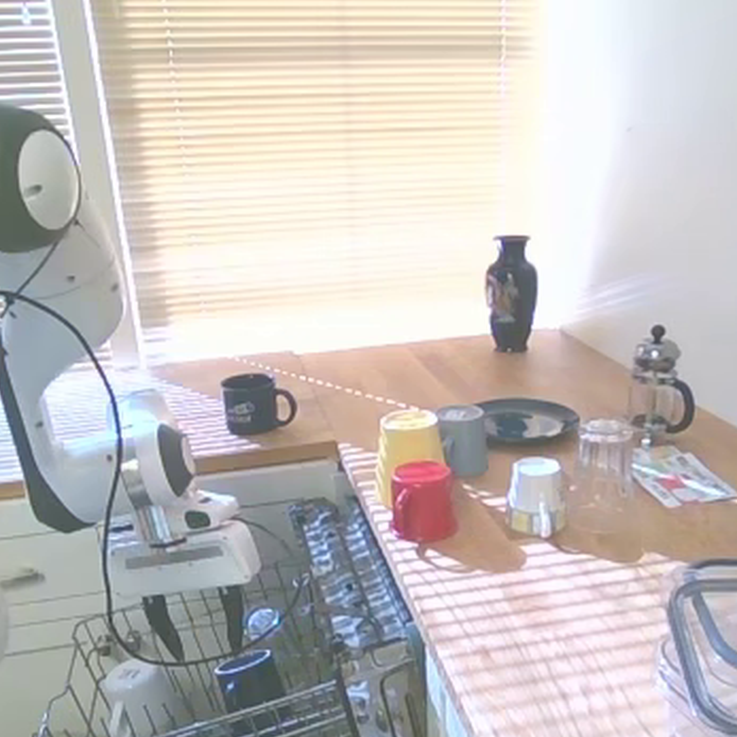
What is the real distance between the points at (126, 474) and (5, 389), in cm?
15.7
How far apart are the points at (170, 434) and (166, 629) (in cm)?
29.8
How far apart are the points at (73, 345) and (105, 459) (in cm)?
16.9
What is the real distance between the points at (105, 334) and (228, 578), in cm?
37.3
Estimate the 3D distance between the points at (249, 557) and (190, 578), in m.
0.084
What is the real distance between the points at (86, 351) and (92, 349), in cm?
0.6
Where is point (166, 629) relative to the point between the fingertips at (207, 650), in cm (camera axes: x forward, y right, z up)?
-0.4, -5.3, 2.9
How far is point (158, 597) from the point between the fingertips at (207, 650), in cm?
9.6
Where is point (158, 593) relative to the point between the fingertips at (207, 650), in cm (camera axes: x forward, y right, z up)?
-1.6, -6.1, 7.9
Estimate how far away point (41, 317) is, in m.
0.757
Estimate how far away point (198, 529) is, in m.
1.027
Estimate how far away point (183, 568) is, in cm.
105.6
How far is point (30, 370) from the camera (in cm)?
80.1
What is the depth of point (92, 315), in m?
0.770
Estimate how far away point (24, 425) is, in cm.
85.0
